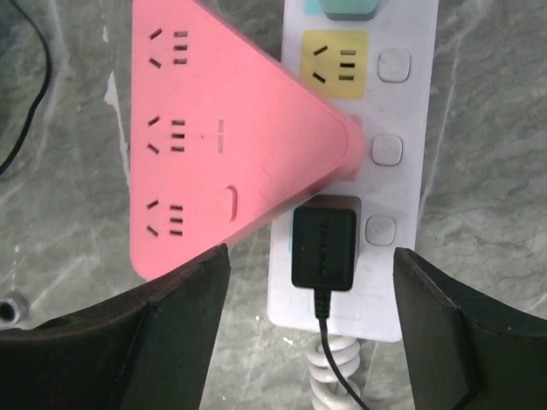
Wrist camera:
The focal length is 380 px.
Rotate the picture 90 degrees clockwise. Does the white power strip at pixel (389, 102) end up below or above the pink triangular power strip at pixel (245, 143)? Answer: below
If the yellow power block at pixel (333, 48) is tapped gently on its right side as the camera sees it, so it shifts a bit, are the pink triangular power strip at pixel (245, 143) and the yellow power block at pixel (333, 48) further apart or closer together afterwards? Answer: closer together
Rotate the picture 90 degrees clockwise: which edge, bottom or top, is the white power strip at pixel (389, 102) now closer to? Answer: bottom
